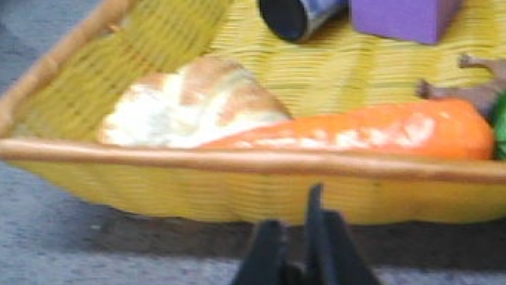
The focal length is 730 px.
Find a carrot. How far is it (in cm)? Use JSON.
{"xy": [445, 128], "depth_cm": 29.6}
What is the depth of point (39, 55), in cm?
53.9
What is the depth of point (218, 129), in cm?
34.1
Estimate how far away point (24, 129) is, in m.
0.341
